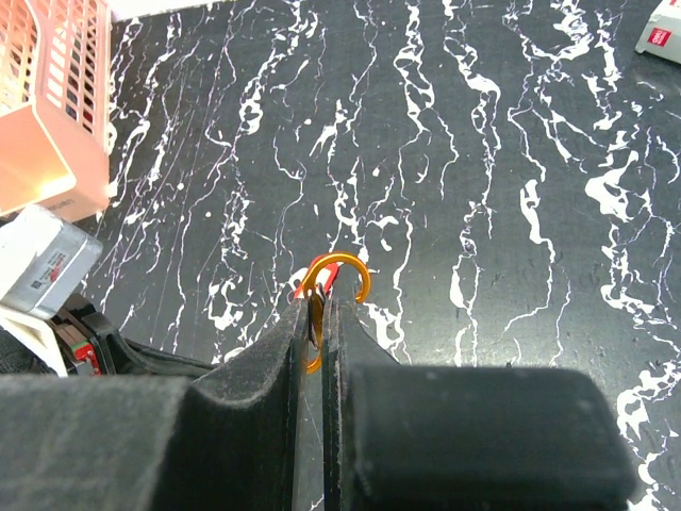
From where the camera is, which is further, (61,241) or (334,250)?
(334,250)

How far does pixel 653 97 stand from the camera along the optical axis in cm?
31.8

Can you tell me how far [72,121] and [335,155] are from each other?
0.258 metres

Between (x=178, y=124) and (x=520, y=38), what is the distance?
1.114ft

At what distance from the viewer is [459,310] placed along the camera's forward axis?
0.965 ft

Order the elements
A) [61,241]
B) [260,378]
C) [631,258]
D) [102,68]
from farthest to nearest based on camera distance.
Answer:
[102,68], [631,258], [61,241], [260,378]

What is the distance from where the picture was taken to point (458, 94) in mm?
363

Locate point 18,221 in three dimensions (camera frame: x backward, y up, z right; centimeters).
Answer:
(-17.5, 1.6, -13.6)

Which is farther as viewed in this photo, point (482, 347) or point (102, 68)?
point (102, 68)

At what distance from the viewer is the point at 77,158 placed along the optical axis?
0.388 meters

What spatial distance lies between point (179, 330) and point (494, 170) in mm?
283

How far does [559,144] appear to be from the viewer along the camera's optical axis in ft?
1.059

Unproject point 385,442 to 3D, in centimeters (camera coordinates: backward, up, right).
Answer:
(-3.3, -1.4, 0.3)

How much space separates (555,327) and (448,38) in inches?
10.98

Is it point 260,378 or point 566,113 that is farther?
point 566,113

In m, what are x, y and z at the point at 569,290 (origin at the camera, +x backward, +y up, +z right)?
(-0.282, -0.021, 0.155)

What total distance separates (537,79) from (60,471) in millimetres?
405

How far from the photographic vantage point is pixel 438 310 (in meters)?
0.298

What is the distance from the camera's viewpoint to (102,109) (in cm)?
45.8

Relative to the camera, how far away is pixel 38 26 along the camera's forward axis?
1.306 feet

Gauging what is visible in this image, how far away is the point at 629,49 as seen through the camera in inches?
13.35

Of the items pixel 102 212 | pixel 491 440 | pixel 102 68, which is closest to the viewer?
pixel 491 440

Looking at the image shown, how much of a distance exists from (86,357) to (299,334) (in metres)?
0.144
